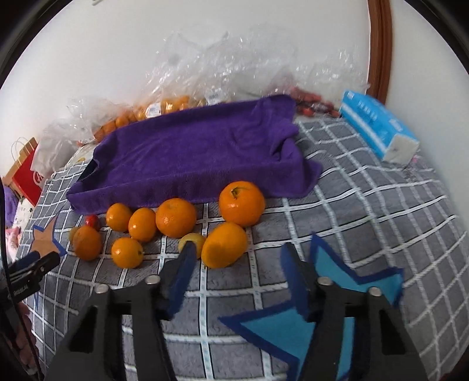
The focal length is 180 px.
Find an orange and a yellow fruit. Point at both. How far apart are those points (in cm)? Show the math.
Orange: at (241, 202), depth: about 15.2 cm
Yellow fruit: at (227, 242), depth: about 13.7 cm
Gap across the image: about 3.3 cm
Depth gap = 15.2 - 13.7 = 1.5 cm
Straight-line distance = sqrt(gap across the image^2 + depth gap^2) = sqrt(3.3^2 + 1.5^2) = 3.6 cm
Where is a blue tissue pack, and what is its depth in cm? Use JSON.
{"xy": [386, 135], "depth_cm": 18.4}
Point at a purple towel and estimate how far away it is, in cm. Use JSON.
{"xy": [189, 154], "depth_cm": 25.6}
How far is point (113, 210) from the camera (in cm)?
16.6
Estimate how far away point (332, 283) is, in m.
0.070
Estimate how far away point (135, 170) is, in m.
0.247
